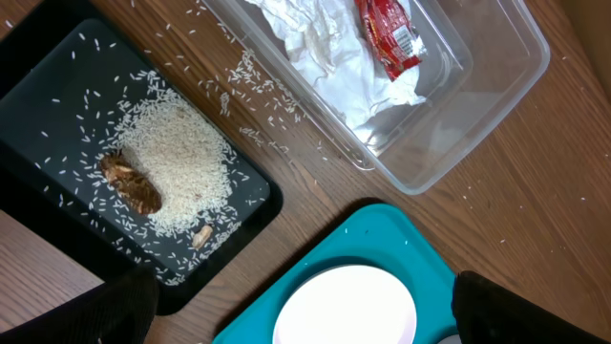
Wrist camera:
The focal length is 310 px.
Along the tool axis, the red wrapper sits beyond the tool tip by 28.1 cm.
The lateral offset of the red wrapper from the gripper fingertips is 9.0 cm to the right.
The side-to-side move that centers the gripper on the black tray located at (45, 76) is 24.4 cm to the left.
Relative to the gripper's fingertips, the white bowl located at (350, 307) is positioned 5.6 cm to the right, 25.6 cm down and 21.0 cm forward.
Moving straight along its axis, the tool tip reaches the level of the black tray after 22.4 cm.
